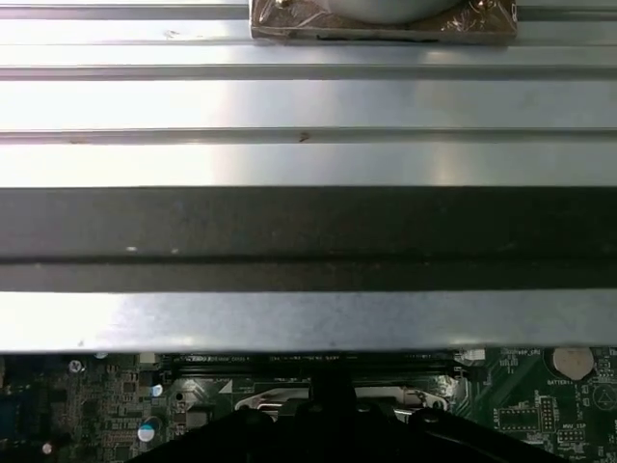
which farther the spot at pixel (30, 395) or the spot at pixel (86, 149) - the spot at pixel (86, 149)
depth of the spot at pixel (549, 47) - 23.3 cm
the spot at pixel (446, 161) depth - 22.6 cm
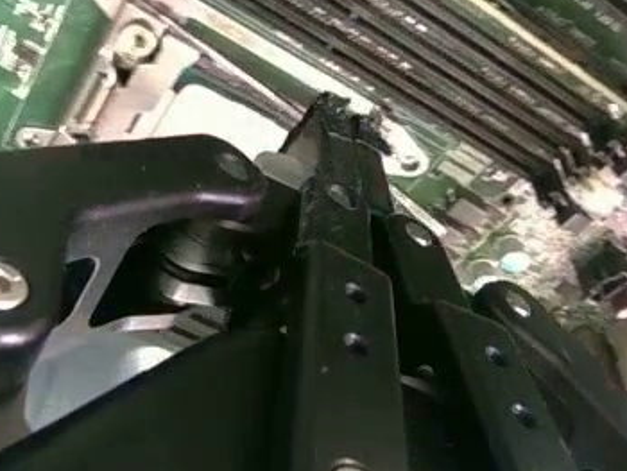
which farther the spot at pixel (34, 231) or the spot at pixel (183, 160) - the spot at pixel (183, 160)
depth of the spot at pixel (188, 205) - 9.9 cm
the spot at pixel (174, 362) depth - 7.8 cm
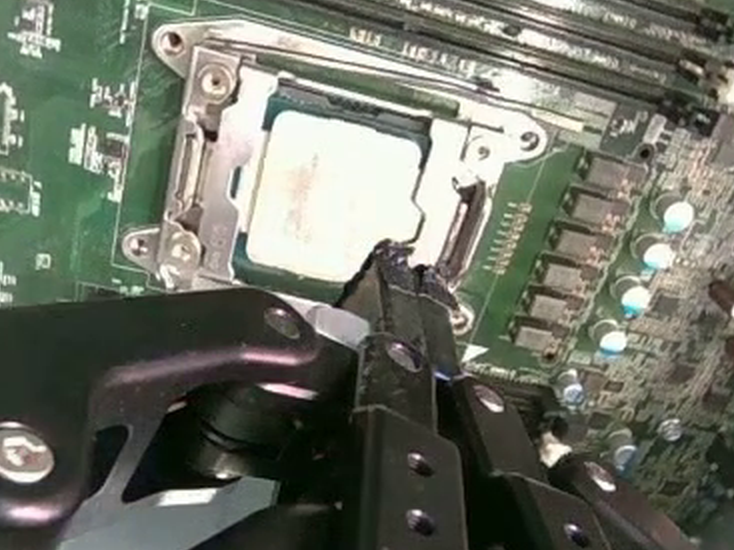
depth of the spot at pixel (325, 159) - 20.4 cm
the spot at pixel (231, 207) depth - 20.9 cm
